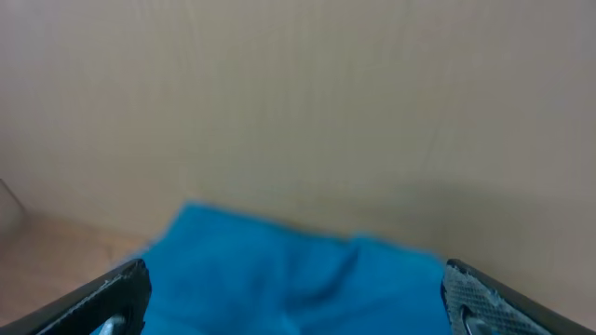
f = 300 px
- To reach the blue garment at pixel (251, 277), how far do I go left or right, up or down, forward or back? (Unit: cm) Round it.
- left by 3 centimetres; down by 7 centimetres; forward by 6 centimetres
